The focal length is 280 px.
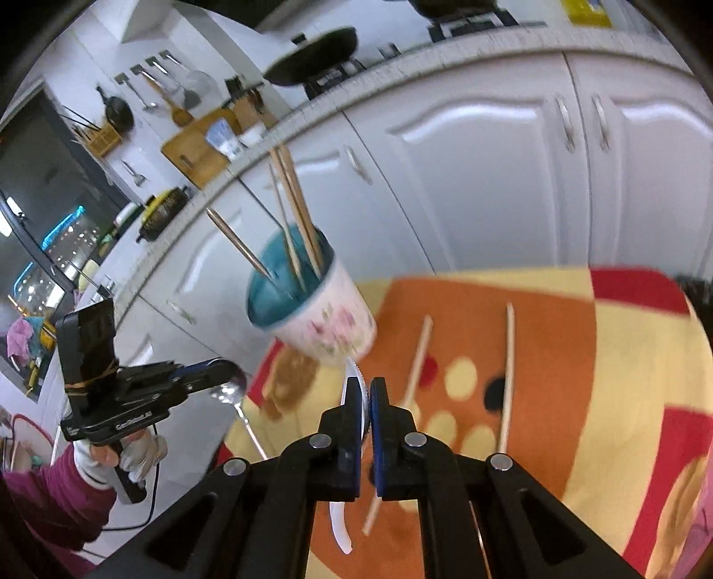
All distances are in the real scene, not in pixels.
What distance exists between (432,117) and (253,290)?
1.402ft

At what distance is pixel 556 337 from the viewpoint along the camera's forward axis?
210mm

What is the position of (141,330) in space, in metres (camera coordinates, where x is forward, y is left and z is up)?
(0.548, 0.567, -0.037)

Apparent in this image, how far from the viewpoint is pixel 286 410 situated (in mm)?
339

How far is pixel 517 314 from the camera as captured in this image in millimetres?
248

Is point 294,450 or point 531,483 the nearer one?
point 531,483

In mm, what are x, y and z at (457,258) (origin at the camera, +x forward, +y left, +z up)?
(691, -264, 154)

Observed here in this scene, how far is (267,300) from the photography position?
1.044ft

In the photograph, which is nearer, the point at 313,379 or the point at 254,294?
the point at 254,294

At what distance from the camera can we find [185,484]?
628 mm

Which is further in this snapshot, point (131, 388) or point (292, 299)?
point (292, 299)

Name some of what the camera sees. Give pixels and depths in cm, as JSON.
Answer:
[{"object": "bright cloth", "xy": [556, 356], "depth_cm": 20.1}, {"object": "metal spoon", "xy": [232, 390], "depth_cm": 21.7}]

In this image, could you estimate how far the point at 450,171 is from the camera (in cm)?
48.0

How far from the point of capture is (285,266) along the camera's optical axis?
1.078 feet

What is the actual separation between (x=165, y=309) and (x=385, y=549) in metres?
0.722

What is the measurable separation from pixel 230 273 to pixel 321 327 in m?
0.612

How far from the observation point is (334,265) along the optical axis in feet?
0.854

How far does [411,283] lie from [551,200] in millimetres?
371
